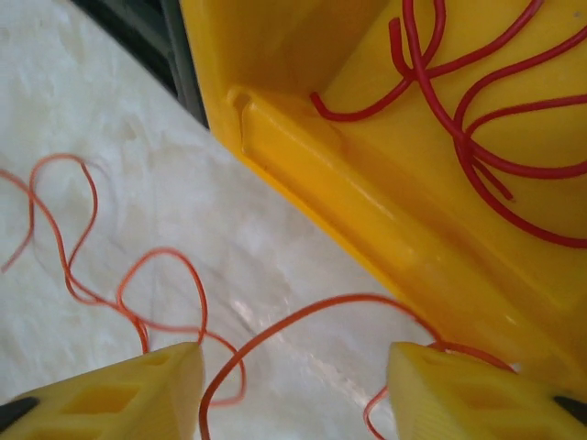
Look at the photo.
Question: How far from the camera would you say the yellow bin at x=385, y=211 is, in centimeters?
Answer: 8.5 cm

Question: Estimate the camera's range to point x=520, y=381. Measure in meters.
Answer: 0.069 m

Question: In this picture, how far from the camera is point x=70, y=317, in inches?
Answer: 8.0 in

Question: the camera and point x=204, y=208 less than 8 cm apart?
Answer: No

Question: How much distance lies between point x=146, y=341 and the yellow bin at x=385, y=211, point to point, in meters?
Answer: 0.147 m

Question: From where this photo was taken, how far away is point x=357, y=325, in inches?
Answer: 5.3 in

